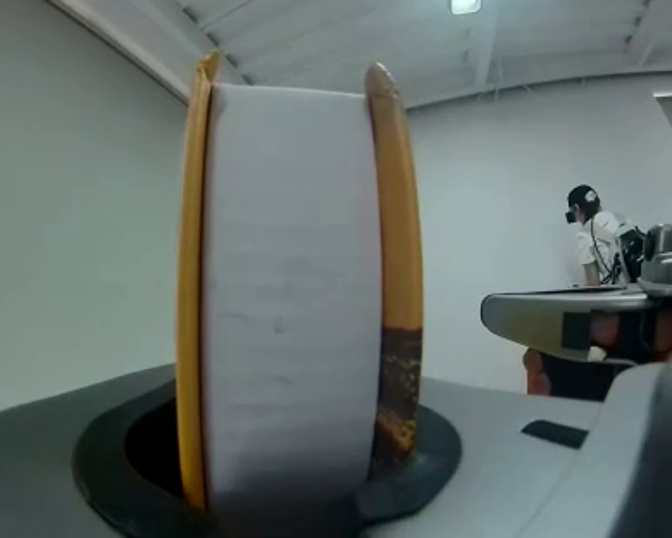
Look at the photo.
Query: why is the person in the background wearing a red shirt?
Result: The shirt is white, not red.
Query: I want the one farther from the camera, point (507, 183) or the book at pixel (292, 283). Reply in plain English.
Result: Point (507, 183) is deeper.
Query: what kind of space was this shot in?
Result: It's an indoor room with plain pale walls and a white ceiling.
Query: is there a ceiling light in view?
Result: Yes, near the top.
